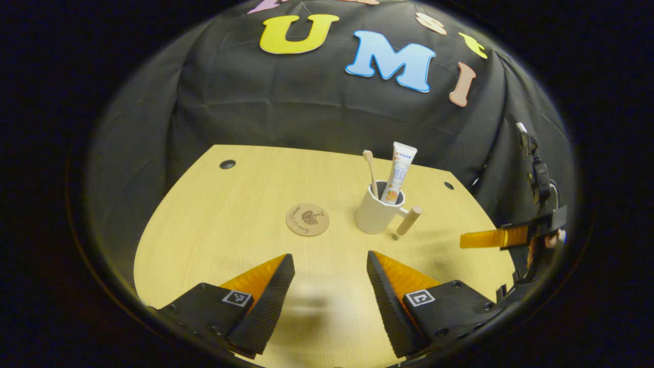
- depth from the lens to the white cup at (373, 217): 339 mm
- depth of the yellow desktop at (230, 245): 296 mm
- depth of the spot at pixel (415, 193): 529 mm
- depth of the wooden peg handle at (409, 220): 302 mm
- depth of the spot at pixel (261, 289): 81 mm
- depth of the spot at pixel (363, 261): 321 mm
